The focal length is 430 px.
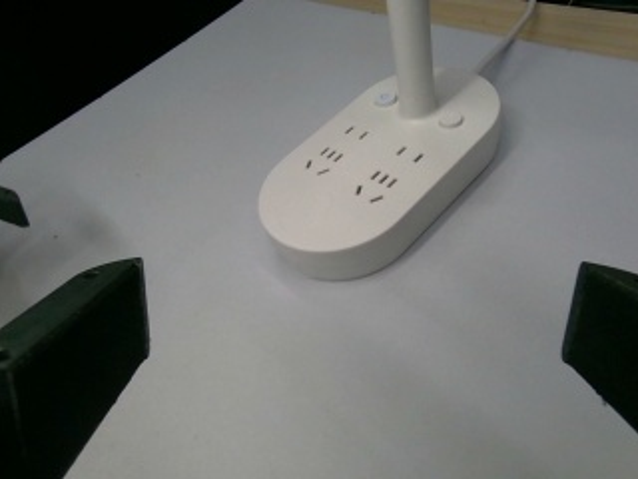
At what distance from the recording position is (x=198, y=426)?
222 millimetres

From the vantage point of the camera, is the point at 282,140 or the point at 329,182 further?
the point at 282,140

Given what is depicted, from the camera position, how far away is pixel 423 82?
259 millimetres

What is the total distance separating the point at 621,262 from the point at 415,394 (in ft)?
0.399

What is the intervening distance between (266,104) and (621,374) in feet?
1.183

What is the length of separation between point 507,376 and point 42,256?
0.343m

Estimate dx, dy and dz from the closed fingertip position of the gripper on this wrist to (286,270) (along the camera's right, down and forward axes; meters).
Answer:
(-0.027, 0.013, 0.156)

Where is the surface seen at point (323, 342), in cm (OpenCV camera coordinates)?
(0.3, 5.5, 23.2)

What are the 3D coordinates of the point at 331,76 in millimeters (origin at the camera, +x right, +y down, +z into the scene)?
(12, -147, 392)

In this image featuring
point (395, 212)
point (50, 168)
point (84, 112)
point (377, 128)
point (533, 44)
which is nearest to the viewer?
point (395, 212)

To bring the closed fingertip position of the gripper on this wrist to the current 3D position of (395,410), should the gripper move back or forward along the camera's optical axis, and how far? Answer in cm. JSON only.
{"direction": "forward", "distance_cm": 8.9}

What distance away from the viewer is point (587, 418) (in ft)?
0.589

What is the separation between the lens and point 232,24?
52.4 cm

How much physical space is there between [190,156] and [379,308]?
227 millimetres

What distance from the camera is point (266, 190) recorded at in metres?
0.273

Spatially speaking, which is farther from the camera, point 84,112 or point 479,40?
point 84,112

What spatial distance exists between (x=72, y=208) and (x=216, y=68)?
0.209 m

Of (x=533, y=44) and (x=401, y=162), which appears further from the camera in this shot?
(x=533, y=44)

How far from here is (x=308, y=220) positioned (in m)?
0.248

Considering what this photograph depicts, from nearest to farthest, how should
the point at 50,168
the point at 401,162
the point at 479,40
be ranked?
the point at 401,162 < the point at 479,40 < the point at 50,168

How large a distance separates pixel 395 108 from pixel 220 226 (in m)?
0.146

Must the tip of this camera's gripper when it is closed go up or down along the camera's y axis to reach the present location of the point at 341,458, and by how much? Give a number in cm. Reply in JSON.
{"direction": "down", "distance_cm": 9.2}

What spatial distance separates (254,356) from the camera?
0.780 ft

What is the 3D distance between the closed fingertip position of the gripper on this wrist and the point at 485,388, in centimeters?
12.5

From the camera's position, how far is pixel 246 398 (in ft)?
0.736

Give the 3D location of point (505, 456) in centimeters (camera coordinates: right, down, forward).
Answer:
(7.7, 8.9, 17.9)

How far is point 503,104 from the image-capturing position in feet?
1.019
